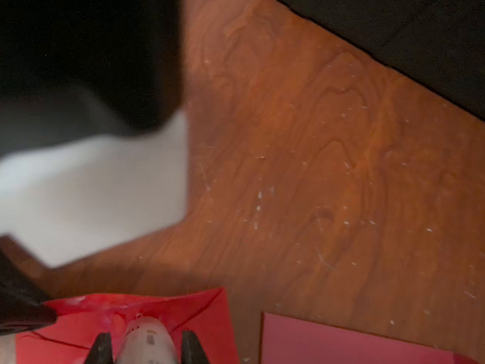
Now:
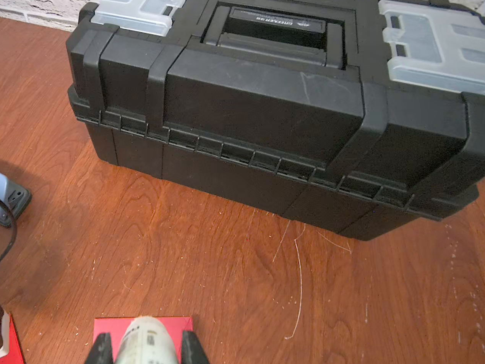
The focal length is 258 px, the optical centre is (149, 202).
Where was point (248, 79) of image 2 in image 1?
out of view
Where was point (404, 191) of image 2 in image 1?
out of view
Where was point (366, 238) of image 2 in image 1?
out of view
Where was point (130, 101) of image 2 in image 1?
out of view
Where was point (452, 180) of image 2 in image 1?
out of view
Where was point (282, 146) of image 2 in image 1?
out of view
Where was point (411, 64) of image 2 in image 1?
out of view
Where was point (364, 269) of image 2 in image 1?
out of view
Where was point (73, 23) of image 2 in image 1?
out of view
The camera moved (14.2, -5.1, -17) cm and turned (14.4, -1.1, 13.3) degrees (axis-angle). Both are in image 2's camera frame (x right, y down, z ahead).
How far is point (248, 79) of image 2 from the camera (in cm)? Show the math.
In image 1: out of view, so can't triangulate
Depth by eye: about 22.0 cm
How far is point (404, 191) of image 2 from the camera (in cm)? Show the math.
In image 1: out of view, so can't triangulate
Depth by eye: about 23.0 cm
